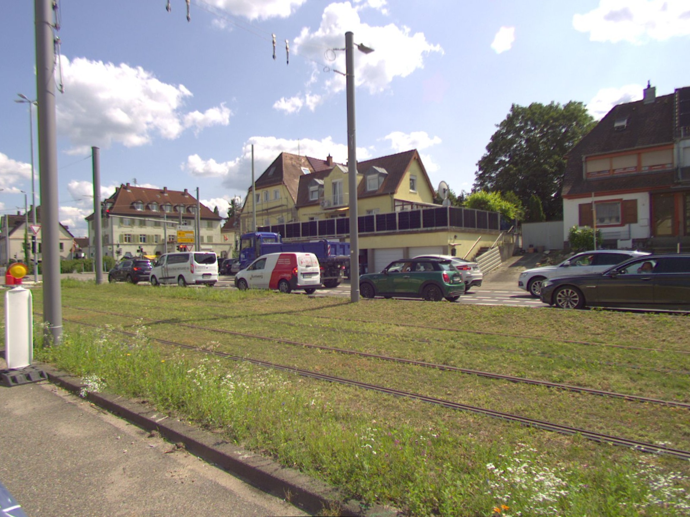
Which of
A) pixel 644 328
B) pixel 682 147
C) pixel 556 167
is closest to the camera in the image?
pixel 644 328

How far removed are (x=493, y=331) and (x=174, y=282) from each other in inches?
732

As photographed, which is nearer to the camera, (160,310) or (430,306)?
(430,306)

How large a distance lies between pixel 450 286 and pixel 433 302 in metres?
1.03

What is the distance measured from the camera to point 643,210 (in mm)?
25242

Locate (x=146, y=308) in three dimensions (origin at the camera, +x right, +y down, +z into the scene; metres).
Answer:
(-7.34, 1.78, 15.46)

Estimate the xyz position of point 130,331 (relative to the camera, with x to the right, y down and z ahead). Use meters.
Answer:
(-5.25, 1.73, 10.20)

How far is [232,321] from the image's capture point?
11594mm

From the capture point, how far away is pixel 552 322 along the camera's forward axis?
9726mm

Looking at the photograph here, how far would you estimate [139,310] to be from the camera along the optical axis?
14538mm

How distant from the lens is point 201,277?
22.6 m

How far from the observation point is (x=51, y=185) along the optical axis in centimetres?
724

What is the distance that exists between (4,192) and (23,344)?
20.2m

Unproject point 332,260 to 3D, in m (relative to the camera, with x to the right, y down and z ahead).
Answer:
(-0.68, 0.11, 22.38)

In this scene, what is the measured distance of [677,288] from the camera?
10.2 metres

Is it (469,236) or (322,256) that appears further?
(469,236)

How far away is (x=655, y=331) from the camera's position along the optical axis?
27.8 feet

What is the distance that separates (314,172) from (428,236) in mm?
24826

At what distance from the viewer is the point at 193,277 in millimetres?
22377

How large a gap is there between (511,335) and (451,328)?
50.2 inches

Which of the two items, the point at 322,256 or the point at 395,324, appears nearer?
the point at 395,324

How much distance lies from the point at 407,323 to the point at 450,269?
4.58 meters

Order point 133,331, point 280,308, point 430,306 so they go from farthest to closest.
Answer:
1. point 280,308
2. point 430,306
3. point 133,331
